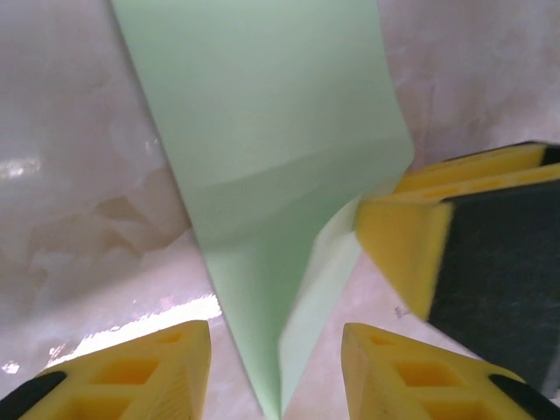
Q1. Which way should you move, and how far in each direction, so you point directly at the pale mint-green paper at pixel <269, 92>? Round it.
A1. left 0 in and up 2 in

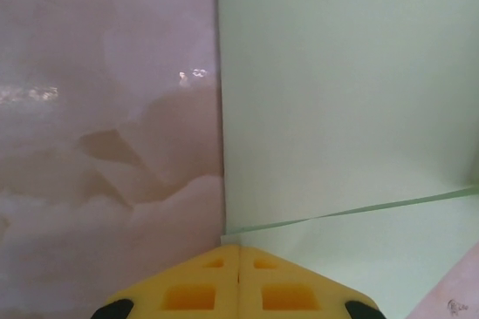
Q2. Which way should you move, and how far in each direction, so you point directly at the paper at pixel <371, 55>? Round it.
A2. right 1 in and up 2 in

